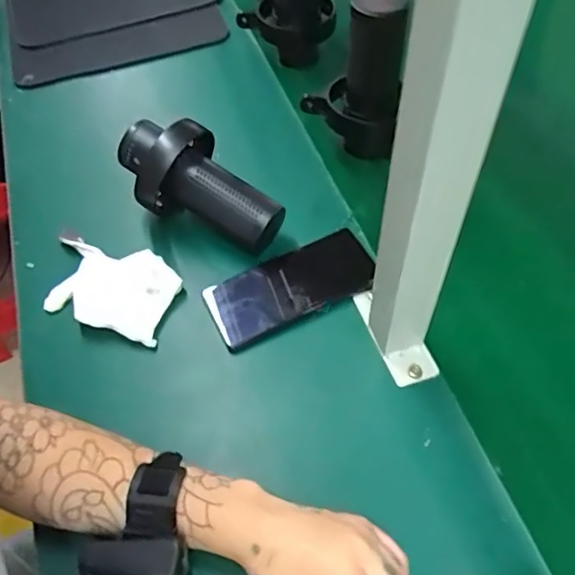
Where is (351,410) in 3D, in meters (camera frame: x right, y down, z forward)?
(0.055, 0.106, 0.480)

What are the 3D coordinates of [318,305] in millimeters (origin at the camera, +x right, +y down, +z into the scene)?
(29, 17, 522)

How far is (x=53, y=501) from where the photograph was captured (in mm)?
385

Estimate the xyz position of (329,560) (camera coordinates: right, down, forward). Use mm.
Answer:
(26, 168, 344)

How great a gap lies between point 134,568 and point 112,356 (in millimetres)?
205

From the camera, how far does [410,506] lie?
0.440m

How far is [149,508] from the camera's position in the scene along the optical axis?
381 millimetres

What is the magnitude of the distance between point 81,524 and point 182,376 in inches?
5.81

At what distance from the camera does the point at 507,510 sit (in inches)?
16.29

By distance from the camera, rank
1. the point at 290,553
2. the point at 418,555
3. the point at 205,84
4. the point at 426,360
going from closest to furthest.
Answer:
the point at 290,553
the point at 418,555
the point at 426,360
the point at 205,84

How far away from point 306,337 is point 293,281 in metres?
0.060

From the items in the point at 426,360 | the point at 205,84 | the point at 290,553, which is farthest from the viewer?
the point at 205,84

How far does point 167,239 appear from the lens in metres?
0.580

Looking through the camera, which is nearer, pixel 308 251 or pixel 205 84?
pixel 308 251

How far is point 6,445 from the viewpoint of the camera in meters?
0.389

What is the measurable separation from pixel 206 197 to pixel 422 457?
0.302 m

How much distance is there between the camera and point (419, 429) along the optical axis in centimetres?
45.6

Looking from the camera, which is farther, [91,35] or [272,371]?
[91,35]

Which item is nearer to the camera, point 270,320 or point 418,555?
point 418,555

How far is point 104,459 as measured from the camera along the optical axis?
1.303 feet

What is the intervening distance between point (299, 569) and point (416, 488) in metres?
0.135

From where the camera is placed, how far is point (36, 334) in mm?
527

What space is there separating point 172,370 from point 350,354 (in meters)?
0.160
